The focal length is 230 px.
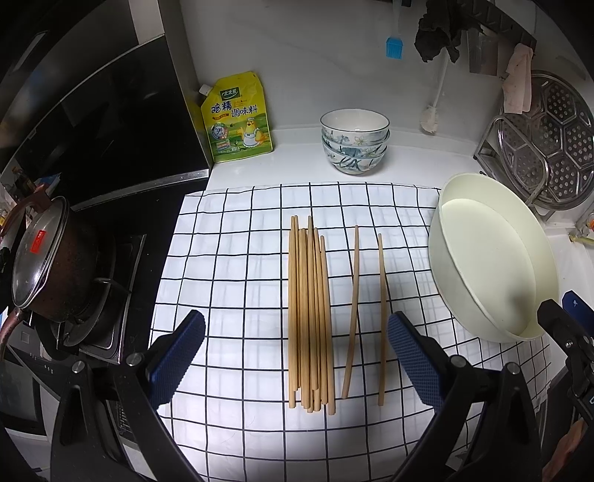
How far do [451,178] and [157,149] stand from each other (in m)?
0.521

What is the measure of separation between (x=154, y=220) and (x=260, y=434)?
1.281 ft

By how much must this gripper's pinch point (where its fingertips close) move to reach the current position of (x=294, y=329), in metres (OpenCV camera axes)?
(-0.002, 0.064, 0.132)

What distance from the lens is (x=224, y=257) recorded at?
0.315 metres

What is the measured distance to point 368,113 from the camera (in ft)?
1.154

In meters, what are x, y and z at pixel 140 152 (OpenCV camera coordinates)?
(-0.313, -0.192, 0.348)

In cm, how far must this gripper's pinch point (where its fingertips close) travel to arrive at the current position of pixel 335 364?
15.5

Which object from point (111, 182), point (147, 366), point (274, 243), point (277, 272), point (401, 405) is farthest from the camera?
point (111, 182)

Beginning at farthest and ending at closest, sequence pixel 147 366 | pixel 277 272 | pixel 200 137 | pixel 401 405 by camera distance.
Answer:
pixel 200 137 → pixel 277 272 → pixel 401 405 → pixel 147 366

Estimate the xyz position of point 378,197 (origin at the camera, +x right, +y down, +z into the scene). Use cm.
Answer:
(13.6, -8.6, 35.5)

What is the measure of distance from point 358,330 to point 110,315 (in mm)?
369

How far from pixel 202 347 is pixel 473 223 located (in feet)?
1.515

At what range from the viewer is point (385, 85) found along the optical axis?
33.8 centimetres

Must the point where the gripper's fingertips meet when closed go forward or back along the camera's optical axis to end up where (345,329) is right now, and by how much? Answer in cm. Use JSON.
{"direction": "forward", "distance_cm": 13.1}

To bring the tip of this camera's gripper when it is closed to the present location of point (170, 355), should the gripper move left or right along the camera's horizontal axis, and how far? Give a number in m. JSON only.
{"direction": "left", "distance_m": 0.048}

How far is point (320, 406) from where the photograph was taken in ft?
0.699

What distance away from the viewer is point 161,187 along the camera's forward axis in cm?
41.5

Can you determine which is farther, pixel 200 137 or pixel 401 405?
pixel 200 137

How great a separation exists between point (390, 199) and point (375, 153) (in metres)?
0.082

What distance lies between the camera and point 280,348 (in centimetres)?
25.2

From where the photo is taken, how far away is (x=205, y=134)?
387 mm

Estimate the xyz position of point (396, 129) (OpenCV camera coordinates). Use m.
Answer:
(0.225, -0.266, 0.424)

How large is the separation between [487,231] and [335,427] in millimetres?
387

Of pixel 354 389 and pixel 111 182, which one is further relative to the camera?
pixel 111 182

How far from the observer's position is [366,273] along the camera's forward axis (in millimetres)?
297

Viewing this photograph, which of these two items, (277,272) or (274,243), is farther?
(274,243)

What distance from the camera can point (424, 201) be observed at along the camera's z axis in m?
0.352
